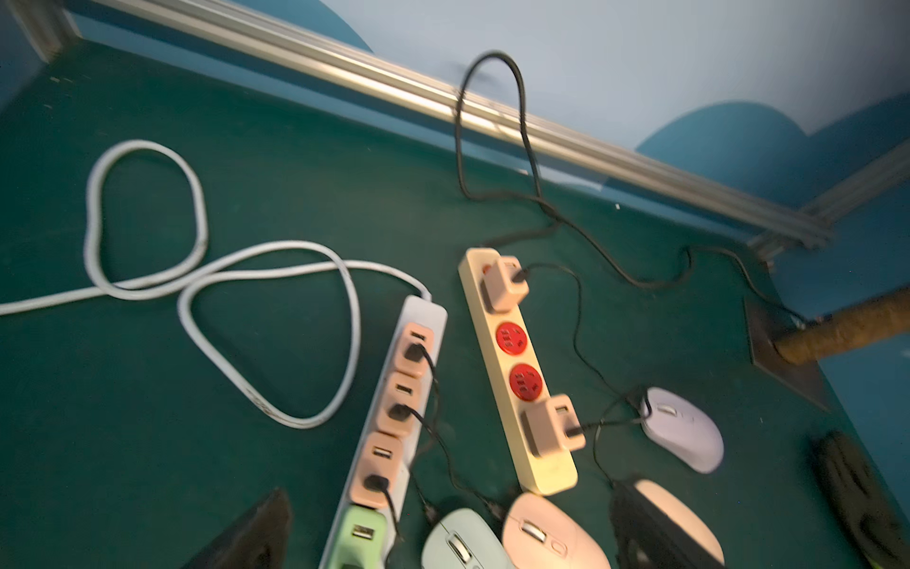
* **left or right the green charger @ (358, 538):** left
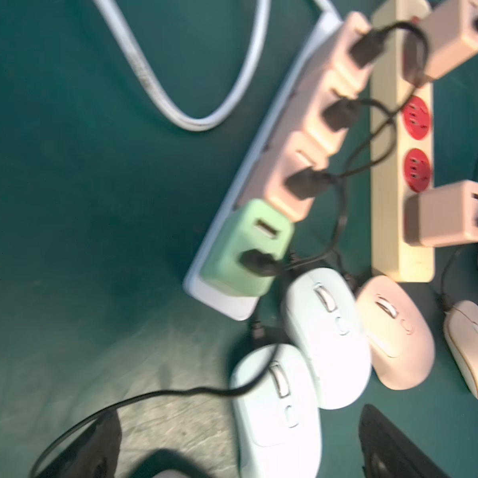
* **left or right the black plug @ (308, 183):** right
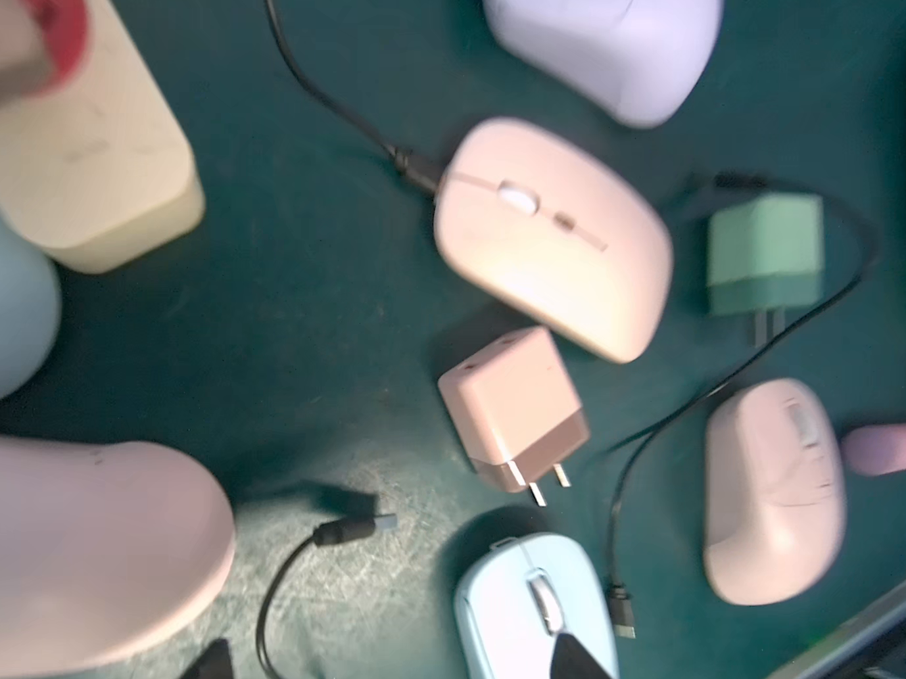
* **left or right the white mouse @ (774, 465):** right
